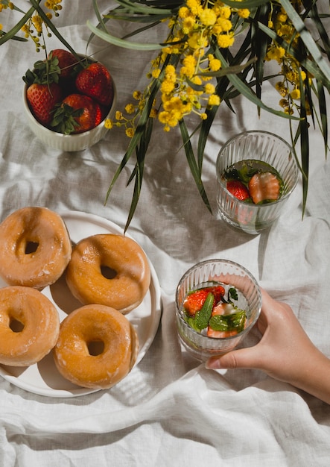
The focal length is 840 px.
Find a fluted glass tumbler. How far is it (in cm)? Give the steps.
Position in the image: (258, 153)
Endpoints: (244, 231), (266, 131)
Apparent size = sqrt((266 - 244)^2 + (231 - 131)^2) = 102 px
True size: about 10.4 cm
Depth = focal length * true size / apparent size = 840 * 10.4 / 102 = 85.6 cm
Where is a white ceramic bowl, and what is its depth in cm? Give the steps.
Position in the image: (67, 138)
Endpoints: (30, 127), (106, 133)
Apparent size = sqrt((106 - 30)^2 + (133 - 127)^2) = 76 px
True size: about 7.7 cm
Depth = focal length * true size / apparent size = 840 * 7.7 / 76 = 85.1 cm
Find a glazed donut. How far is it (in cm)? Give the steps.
Position in the image: (95, 347)
Endpoints: (70, 380), (121, 313)
Apparent size = sqrt((121 - 70)^2 + (380 - 313)^2) = 84 px
True size: about 7.9 cm
Depth = focal length * true size / apparent size = 840 * 7.9 / 84 = 79.0 cm
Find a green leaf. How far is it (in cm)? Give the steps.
Position in the image: (193, 163)
Endpoints: (179, 121), (210, 212)
Apparent size = sqrt((210 - 179)^2 + (212 - 121)^2) = 96 px
True size: about 8.6 cm
Depth = focal length * true size / apparent size = 840 * 8.6 / 96 = 75.2 cm
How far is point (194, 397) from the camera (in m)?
0.78
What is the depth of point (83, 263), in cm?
81.2
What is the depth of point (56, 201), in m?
0.87
